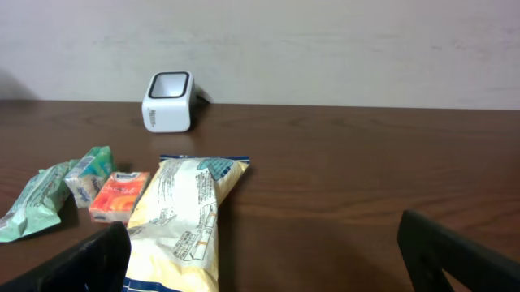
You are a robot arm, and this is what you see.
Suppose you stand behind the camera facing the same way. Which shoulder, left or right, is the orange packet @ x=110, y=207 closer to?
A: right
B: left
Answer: B
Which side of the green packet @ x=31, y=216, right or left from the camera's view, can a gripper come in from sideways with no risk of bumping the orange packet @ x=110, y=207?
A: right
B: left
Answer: B
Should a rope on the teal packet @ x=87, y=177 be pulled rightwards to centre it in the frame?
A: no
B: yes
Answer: B
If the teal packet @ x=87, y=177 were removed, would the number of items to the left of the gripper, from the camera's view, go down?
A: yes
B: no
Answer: A
